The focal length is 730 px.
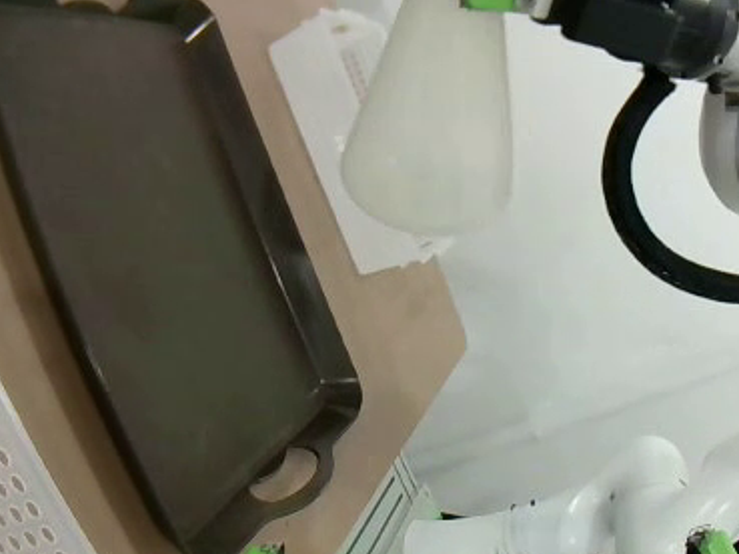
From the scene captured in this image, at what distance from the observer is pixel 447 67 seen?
351mm

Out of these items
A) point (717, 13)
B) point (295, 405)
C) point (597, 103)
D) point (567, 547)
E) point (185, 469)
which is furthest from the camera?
point (597, 103)

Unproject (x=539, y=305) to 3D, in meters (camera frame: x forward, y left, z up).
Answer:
(1.642, -0.391, -0.063)

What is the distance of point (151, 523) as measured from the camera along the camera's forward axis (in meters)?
0.389

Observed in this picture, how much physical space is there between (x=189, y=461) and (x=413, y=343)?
0.454 meters

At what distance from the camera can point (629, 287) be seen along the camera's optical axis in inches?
61.80

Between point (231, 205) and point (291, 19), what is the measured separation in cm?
35.8

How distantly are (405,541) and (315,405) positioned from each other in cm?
44.4

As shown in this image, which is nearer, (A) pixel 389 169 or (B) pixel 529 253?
(A) pixel 389 169

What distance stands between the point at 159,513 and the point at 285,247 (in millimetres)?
287

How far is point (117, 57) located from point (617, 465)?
776mm

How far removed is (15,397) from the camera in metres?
0.336

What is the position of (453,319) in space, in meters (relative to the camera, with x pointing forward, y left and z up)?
(1.032, -0.120, -0.060)

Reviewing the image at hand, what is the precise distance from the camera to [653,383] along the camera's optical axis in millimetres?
1603

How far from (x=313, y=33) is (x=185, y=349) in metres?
0.385

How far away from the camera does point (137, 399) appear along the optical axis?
0.417 meters

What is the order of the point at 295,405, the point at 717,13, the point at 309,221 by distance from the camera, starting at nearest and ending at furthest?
the point at 717,13
the point at 295,405
the point at 309,221

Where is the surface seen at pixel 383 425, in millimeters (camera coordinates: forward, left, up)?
(709, -13, -146)

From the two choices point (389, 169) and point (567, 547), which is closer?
point (389, 169)

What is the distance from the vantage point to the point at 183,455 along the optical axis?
1.426 ft

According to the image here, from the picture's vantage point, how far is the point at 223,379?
505 mm

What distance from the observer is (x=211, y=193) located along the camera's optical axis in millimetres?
573

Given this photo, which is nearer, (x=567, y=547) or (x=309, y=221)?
(x=309, y=221)
